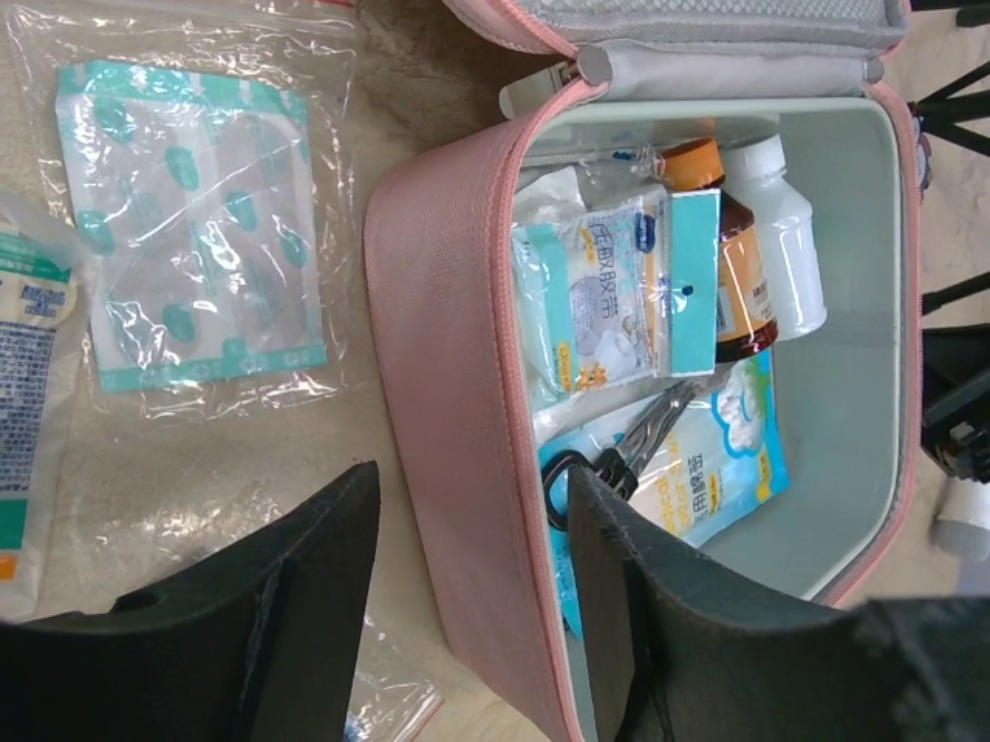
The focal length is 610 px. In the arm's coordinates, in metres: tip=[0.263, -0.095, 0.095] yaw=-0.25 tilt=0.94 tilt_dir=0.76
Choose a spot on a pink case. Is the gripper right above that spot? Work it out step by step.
Pink case: pixel (441, 209)
Going straight down, the gripper lands at: (341, 426)
Offset right in the picture ~ 0.007 m
Offset up in the picture ~ 0.068 m
Picture right, in the arm's axes = (cos(yaw), sin(yaw)) = (cos(-0.25), sin(-0.25)) = (0.969, -0.247)
Picture up, in the arm's axes = (-sin(yaw), cos(yaw)) = (0.247, 0.969)
Move = offset right * picture right + offset up * picture up = 0.007 * (0.969, -0.247) + 0.068 * (0.247, 0.969) = (0.024, 0.064) m
New position = tip + move = (0.263, -0.095) + (0.024, 0.064) = (0.287, -0.031) m
Length of the move = sqrt(0.024**2 + 0.064**2) = 0.068 m
Lined up (within 0.02 m)? 0.068 >= 0.02, so no
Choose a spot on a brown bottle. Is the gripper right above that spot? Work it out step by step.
Brown bottle: pixel (692, 166)
Going straight down, the gripper lands at: (341, 426)
Offset right in the picture ~ 0.141 m
Offset up in the picture ~ 0.105 m
Picture right, in the arm's axes = (cos(yaw), sin(yaw)) = (cos(-0.25), sin(-0.25)) = (0.969, -0.247)
Picture up, in the arm's axes = (-sin(yaw), cos(yaw)) = (0.247, 0.969)
Move = offset right * picture right + offset up * picture up = 0.141 * (0.969, -0.247) + 0.105 * (0.247, 0.969) = (0.163, 0.067) m
New position = tip + move = (0.263, -0.095) + (0.163, 0.067) = (0.426, -0.028) m
Length of the move = sqrt(0.163**2 + 0.067**2) = 0.176 m
Lined up (within 0.02 m)? 0.176 >= 0.02, so no
